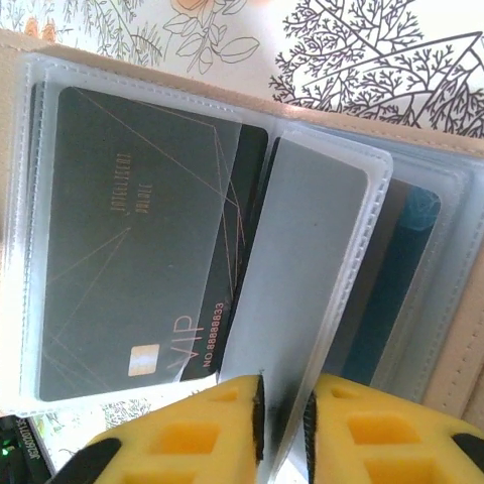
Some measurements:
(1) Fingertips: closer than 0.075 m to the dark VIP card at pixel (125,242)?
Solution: yes
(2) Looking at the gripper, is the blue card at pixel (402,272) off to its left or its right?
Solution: right
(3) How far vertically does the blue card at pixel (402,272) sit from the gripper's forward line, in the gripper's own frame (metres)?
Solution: up: 0.025
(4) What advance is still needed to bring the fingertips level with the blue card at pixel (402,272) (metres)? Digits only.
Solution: 0.013
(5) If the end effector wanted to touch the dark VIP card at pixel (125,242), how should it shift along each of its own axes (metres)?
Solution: left: 0.040, up: 0.029, forward: 0.021
